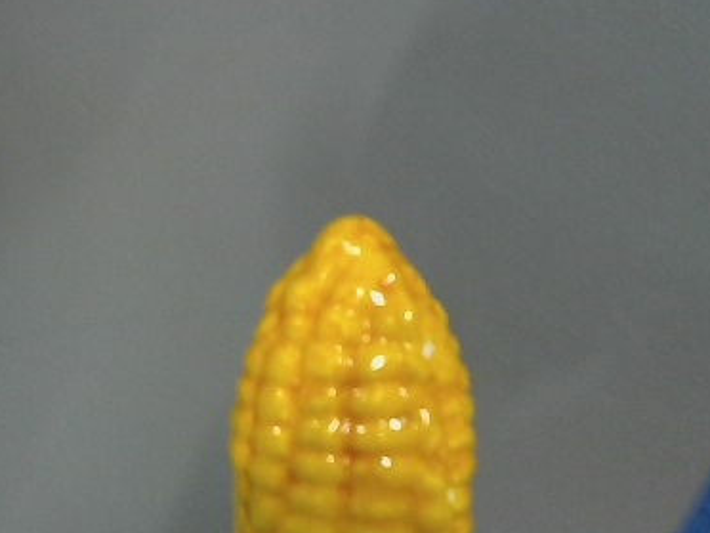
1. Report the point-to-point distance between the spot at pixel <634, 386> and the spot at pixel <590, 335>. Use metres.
0.018 m.
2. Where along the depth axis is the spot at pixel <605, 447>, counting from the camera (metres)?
0.260 m.
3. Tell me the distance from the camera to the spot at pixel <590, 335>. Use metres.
0.259 m.
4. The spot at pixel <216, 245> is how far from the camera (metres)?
0.284 m.
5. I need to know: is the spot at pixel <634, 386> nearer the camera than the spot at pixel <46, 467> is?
Yes.
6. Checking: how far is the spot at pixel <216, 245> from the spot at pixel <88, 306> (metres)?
0.051 m.
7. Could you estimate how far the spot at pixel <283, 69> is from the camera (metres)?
0.279 m.
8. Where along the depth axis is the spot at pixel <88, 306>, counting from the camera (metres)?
0.295 m.
